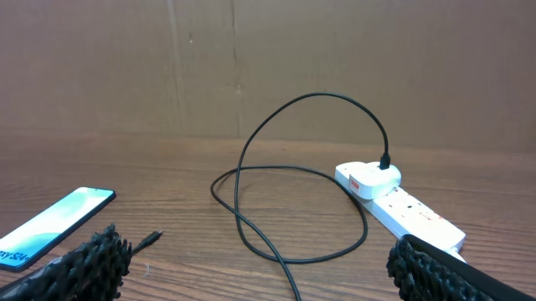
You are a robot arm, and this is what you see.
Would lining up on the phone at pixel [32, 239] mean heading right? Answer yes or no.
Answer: No
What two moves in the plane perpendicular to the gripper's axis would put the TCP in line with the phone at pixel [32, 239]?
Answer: 30.5 cm to the left, 18.1 cm down
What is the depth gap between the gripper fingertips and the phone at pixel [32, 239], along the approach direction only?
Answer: 19.6 cm
